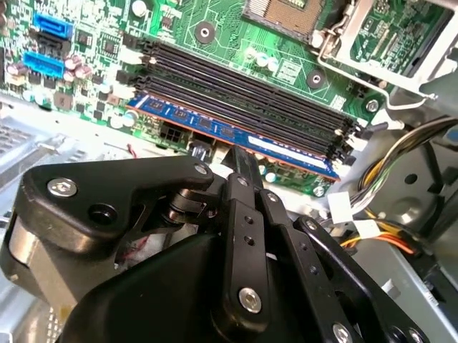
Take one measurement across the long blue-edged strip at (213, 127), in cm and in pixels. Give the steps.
Physical span ≈ 13.1 cm
Edges: (133, 99), (333, 171)
Span in the image = √((333 - 133)² + (171 - 99)²) = 213 px
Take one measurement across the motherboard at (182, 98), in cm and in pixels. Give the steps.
Physical span ≈ 23.8 cm
Edges: (23, 98), (386, 98)
Span in the image = 386 - 23 = 363 px
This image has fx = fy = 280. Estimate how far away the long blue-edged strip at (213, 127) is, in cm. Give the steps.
Distance = focal length · physical span / span in the image = 280 · 13.1 / 213 = 17.2 cm
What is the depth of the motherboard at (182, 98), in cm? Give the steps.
Distance = focal length · physical span / span in the image = 280 · 23.8 / 363 = 18.4 cm
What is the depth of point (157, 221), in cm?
10.3
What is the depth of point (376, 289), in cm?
9.4
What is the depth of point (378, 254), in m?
0.21
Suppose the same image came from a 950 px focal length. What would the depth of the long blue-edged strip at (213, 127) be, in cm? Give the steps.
Distance = focal length · physical span / span in the image = 950 · 13.1 / 213 = 58.4 cm
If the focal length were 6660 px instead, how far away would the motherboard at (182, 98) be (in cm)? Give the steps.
Distance = focal length · physical span / span in the image = 6660 · 23.8 / 363 = 436.7 cm
